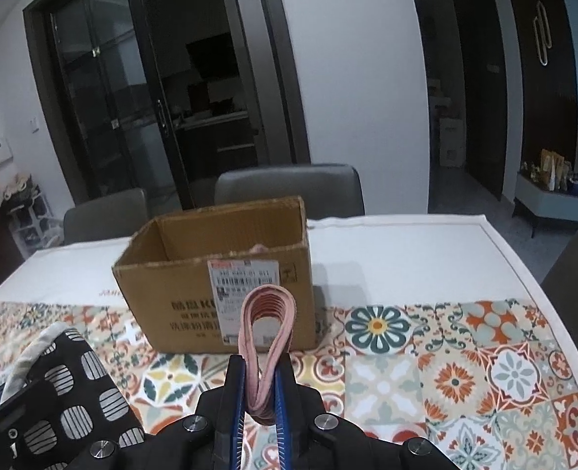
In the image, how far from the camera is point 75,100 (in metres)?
1.47

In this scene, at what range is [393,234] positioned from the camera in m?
0.60

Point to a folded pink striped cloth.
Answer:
(268, 323)

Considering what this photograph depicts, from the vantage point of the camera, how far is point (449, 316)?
15.06 inches

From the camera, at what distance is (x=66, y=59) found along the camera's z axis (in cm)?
131.7

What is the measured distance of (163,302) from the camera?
0.33 meters

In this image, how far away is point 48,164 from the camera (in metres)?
1.57

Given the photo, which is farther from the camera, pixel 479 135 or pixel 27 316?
pixel 479 135

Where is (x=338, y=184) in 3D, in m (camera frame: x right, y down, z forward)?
(0.114, -0.118, 0.694)

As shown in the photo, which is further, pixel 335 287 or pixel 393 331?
pixel 335 287

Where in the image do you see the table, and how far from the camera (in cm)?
(427,258), 51.3 cm

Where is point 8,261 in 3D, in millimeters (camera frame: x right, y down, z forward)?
(-2004, 97, 1513)

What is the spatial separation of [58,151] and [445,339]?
2.16 m

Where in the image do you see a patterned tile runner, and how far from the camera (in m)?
[477, 378], 0.287 m

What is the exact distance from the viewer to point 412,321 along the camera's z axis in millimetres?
388

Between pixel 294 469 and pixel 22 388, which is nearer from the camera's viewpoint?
pixel 294 469

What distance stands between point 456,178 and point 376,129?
6.992 ft

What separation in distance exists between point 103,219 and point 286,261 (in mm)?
761

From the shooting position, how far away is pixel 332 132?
1.37 metres

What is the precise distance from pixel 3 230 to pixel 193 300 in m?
2.24
